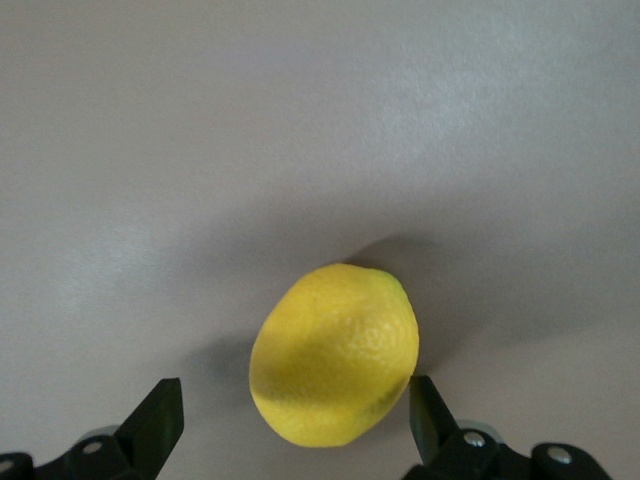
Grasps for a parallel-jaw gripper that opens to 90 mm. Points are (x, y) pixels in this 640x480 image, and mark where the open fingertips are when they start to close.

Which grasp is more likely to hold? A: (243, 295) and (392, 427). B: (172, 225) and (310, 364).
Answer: A

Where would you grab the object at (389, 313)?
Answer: [[261, 284], [409, 404]]

